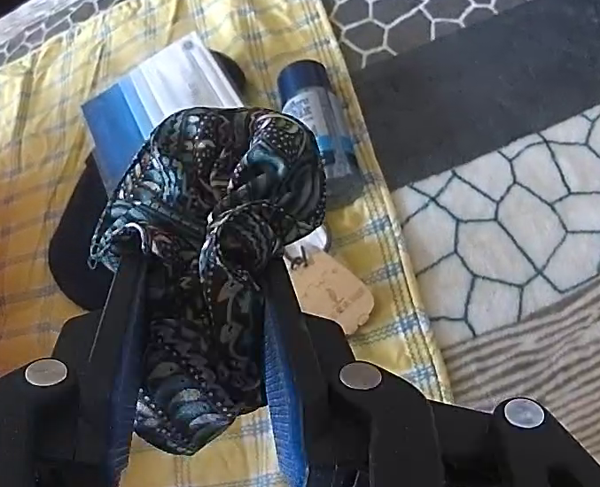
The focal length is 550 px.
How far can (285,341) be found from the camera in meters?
0.093

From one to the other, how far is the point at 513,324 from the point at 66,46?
448 mm

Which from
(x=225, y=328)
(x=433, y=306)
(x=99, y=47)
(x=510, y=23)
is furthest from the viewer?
(x=99, y=47)

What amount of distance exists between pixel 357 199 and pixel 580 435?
17.7 cm

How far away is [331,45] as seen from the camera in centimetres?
35.6

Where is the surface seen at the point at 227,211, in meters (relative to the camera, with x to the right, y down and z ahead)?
(-0.016, -0.007, 0.117)

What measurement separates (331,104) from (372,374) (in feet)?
0.788

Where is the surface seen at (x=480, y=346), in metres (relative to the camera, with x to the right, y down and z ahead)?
(0.090, 0.053, 0.258)

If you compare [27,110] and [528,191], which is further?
[27,110]

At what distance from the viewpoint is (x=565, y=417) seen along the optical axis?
0.756 feet

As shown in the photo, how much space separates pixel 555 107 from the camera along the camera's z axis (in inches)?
11.37

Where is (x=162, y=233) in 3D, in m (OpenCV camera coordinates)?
(-0.029, -0.002, 0.115)

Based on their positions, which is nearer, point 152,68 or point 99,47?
point 152,68

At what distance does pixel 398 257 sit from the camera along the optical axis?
28.7cm

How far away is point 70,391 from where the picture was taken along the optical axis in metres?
0.076

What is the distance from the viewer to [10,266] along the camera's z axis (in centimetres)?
36.5

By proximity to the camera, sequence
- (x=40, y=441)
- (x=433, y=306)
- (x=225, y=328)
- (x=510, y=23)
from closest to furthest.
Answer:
(x=40, y=441)
(x=225, y=328)
(x=433, y=306)
(x=510, y=23)

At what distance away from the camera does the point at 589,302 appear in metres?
0.246

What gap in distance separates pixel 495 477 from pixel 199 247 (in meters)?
0.074

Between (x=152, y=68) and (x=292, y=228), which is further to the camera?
(x=152, y=68)

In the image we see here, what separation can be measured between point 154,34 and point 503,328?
13.75 inches

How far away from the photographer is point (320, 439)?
0.078 m
